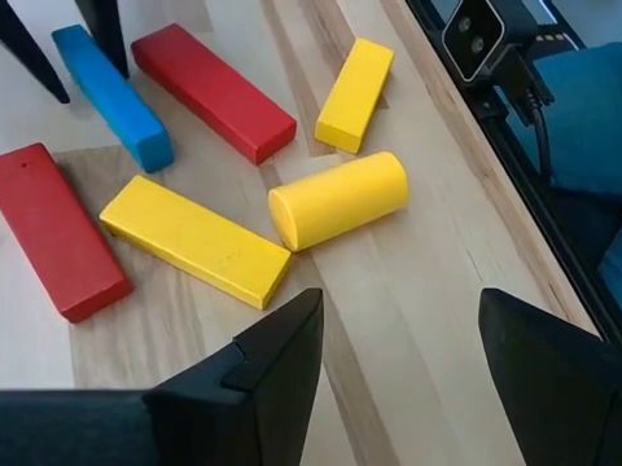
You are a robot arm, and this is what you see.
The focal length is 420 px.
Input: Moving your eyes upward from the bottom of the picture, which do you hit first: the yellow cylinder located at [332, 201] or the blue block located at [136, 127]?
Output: the yellow cylinder
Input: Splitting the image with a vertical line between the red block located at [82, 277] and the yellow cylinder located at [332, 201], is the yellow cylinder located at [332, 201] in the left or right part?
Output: right
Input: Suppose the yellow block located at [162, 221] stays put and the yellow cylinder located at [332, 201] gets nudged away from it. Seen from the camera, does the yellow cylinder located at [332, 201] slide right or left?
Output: right
